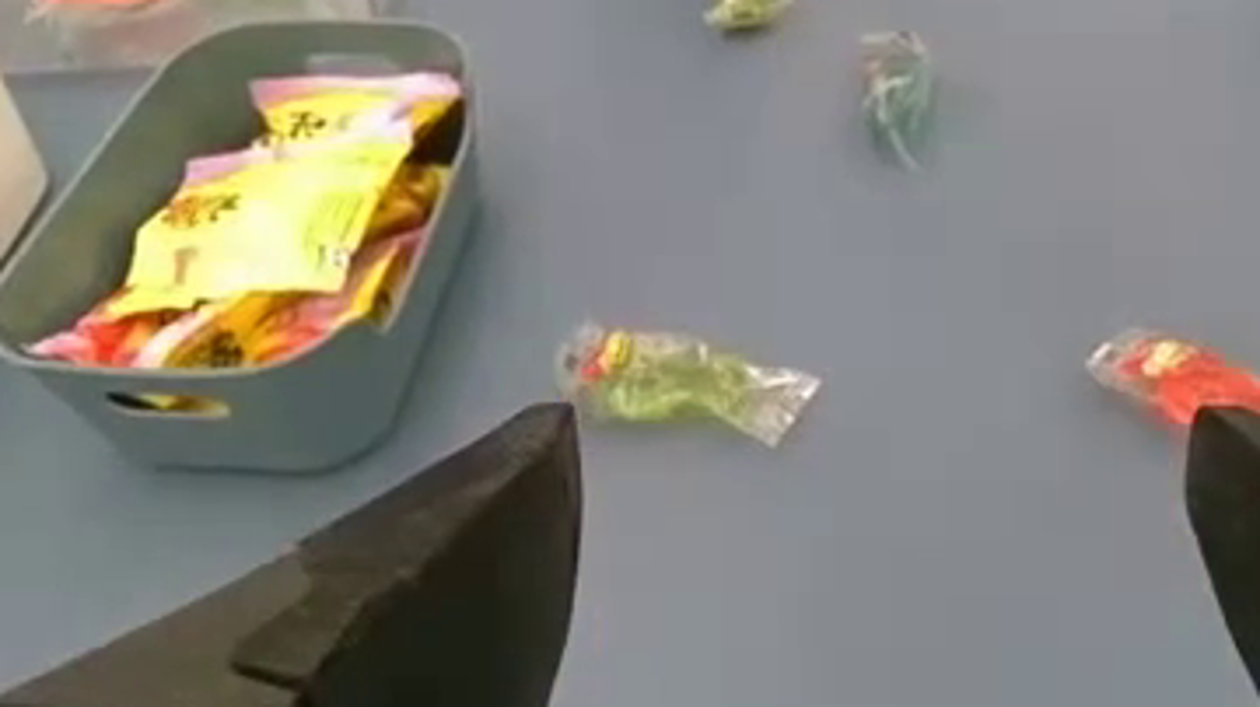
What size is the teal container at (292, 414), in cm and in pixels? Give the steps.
Actual size ≈ 16.4 cm
Edge pixels: (119, 449), (440, 34)
Size in the image = √((440 − 119)² + (449 − 34)²) = 525 px
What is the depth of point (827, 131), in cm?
42.9
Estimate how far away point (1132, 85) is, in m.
0.44
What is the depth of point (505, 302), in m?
0.37
